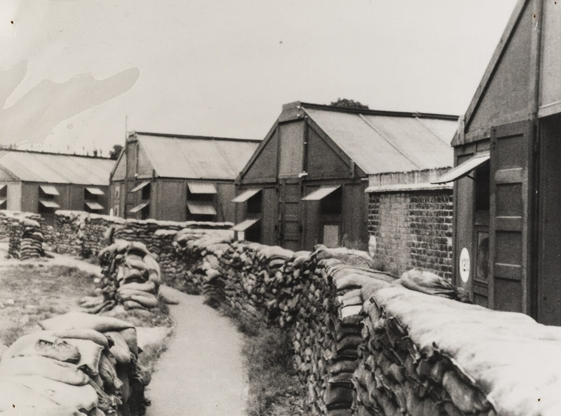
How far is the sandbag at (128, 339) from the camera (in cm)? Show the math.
Opposite edges: (120, 330), (136, 356)
Real size ≈ 44.8 cm
Apparent size = √((136 − 120)² + (356 − 330)²) = 31 px
Focal length ≈ 510 px
Depth = focal length × real size / apparent size = 510 × 44.8 / 31 = 737.0 cm
